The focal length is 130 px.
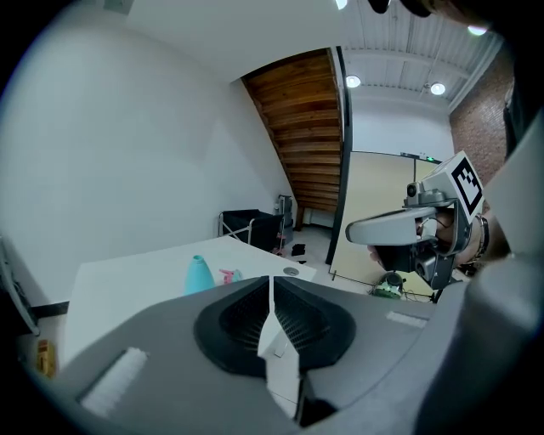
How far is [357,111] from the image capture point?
3.349 meters

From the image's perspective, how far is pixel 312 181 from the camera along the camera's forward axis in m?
2.695

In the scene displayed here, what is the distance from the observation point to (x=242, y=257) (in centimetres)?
58.0

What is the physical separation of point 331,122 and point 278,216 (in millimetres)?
1522

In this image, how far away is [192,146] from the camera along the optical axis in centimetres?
105.9

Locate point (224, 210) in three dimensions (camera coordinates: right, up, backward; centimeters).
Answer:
(-58.4, 5.4, -156.8)

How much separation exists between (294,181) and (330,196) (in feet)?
3.020

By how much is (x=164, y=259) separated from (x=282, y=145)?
7.964 feet

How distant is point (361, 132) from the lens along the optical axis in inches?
135.44

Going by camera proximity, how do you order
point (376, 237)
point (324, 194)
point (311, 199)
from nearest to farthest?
1. point (376, 237)
2. point (324, 194)
3. point (311, 199)

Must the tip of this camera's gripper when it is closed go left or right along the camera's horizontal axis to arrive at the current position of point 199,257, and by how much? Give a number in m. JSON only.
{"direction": "left", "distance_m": 0.172}

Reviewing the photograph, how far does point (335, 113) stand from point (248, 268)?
199.8 centimetres

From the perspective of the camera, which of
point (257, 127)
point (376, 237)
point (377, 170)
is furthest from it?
point (257, 127)

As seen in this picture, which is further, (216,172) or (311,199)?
(311,199)

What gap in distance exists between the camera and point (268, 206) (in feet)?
7.873

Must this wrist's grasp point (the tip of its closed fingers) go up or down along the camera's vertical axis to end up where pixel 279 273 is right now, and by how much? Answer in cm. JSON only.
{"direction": "down", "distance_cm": 17.9}

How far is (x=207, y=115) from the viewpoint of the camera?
3.562ft

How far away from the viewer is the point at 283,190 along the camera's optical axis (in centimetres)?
280.9

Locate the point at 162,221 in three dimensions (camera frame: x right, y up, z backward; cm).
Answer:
(-97.6, -6.1, -95.8)

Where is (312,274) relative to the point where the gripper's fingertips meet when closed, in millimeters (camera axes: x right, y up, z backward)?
(161, -194, -375)

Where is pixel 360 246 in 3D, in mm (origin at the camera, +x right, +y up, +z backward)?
(1175, -424, -1461)

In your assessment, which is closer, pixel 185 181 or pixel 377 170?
pixel 185 181

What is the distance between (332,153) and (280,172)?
107.5 centimetres

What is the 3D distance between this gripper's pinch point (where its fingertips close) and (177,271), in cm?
46.4

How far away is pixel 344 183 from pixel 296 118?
48.34 inches

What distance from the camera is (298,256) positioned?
2246 mm

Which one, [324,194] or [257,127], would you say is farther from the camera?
[324,194]
